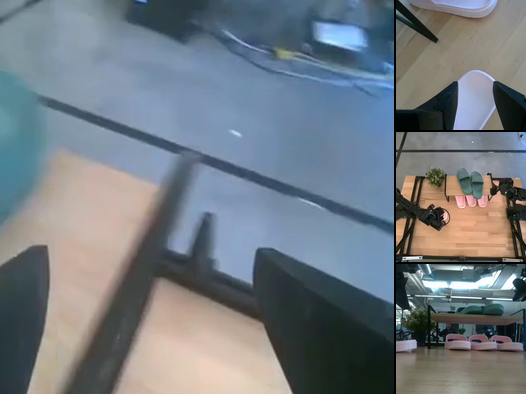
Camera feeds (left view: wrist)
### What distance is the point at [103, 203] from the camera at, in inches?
17.1 in.

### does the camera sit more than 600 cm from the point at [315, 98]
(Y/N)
N.

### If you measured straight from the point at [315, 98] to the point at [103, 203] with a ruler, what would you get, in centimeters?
219.1 cm.

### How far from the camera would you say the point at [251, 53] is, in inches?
106.2 in.

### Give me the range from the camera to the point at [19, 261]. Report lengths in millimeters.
87 mm.

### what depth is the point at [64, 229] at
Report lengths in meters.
0.398 m.

